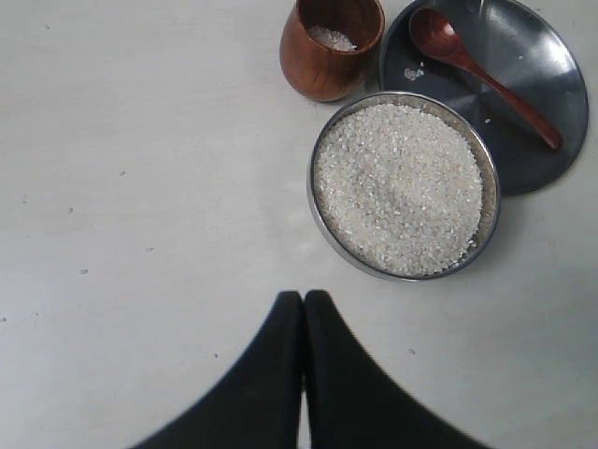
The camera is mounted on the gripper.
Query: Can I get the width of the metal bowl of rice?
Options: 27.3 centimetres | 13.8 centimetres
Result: 13.8 centimetres
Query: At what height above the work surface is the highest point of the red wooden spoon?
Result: 2.0 centimetres.
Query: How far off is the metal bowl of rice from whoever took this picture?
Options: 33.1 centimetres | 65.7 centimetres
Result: 33.1 centimetres
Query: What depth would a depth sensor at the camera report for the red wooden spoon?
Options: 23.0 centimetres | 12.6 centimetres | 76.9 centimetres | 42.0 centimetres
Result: 42.0 centimetres
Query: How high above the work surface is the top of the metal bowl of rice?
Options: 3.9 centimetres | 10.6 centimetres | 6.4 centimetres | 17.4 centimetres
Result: 6.4 centimetres
